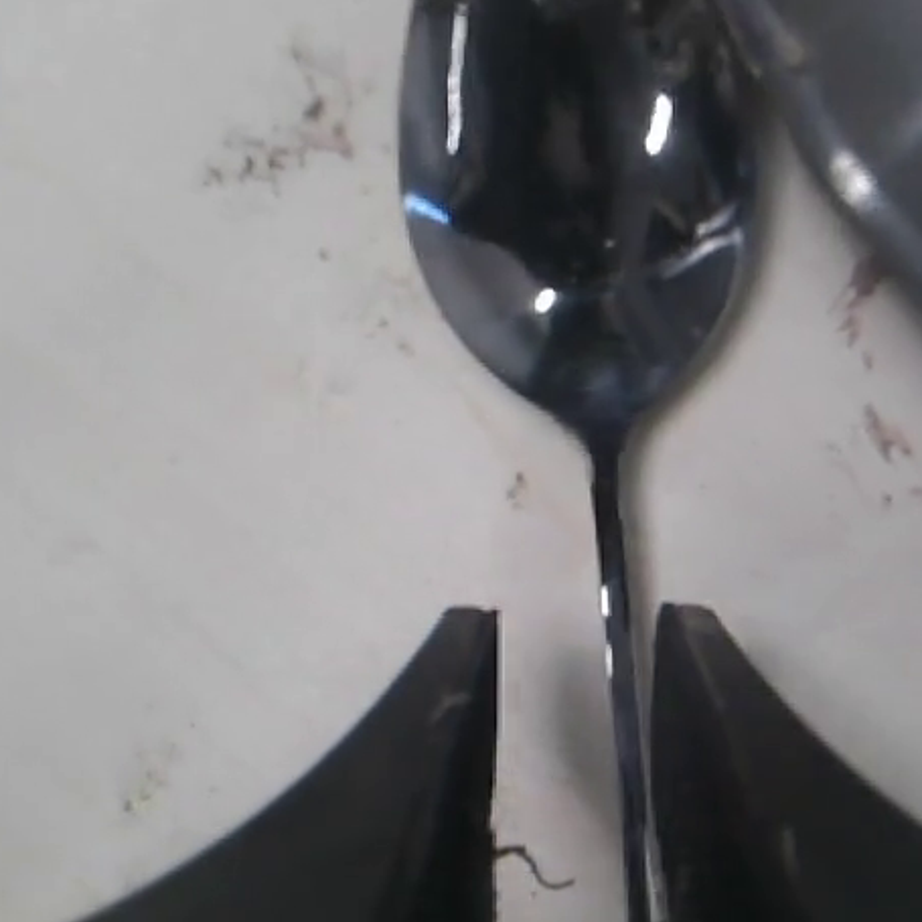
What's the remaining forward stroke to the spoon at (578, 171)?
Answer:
0.7 centimetres
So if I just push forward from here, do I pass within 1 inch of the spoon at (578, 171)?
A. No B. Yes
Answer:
A. No
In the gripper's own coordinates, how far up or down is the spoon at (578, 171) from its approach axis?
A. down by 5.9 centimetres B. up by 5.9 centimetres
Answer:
B. up by 5.9 centimetres
